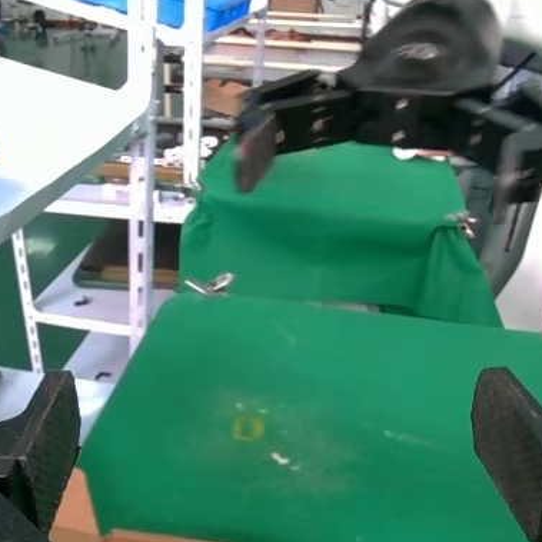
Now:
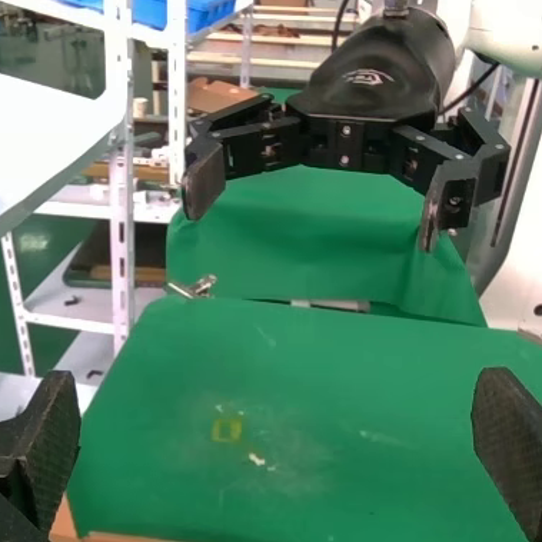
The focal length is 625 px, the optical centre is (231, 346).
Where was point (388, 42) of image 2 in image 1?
[439, 16]
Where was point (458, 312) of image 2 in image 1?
[475, 315]
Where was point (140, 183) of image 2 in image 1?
[156, 182]
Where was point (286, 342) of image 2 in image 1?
[307, 341]
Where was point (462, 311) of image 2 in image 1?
[479, 314]
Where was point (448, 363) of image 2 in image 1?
[472, 364]
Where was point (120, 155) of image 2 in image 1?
[141, 148]
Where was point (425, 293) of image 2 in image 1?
[441, 296]
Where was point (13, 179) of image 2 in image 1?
[37, 165]
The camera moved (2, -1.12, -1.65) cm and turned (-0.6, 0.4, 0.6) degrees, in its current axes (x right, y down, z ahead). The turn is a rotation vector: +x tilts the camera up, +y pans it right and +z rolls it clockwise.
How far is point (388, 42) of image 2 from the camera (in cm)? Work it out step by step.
In image 1: (439, 16)
Lens distortion: small
Without the rotation = (439, 16) rotated by (0.6, -0.4, -0.6) degrees = (432, 6)
Shift in x = 432 − 388 = 44 px
Pixels from centre = 432 − 231 = 201 px
Depth = (focal length × move right − pixels from centre × move ahead) ÷ shift = (625 × 2 − 201 × (-1.65)) ÷ 44 = (1250 − (-331.65)) ÷ 44 = 1581.65 ÷ 44 = 35.9 cm
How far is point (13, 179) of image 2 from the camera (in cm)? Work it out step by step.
In image 1: (37, 165)
Lens distortion: small
Without the rotation = (37, 165) rotated by (0.6, -0.4, -0.6) degrees = (30, 160)
Shift in y = 160 − 179 = -19 px
Pixels from centre = 160 − 346 = -186 px
Depth = (focal length × move down − pixels from centre × move ahead) ÷ shift = (625 × (-1.12) − (-186) × (-1.65)) ÷ (-19) = (-700 − 306.9) ÷ (-19) = -1006.9 ÷ (-19) = 53.0 cm
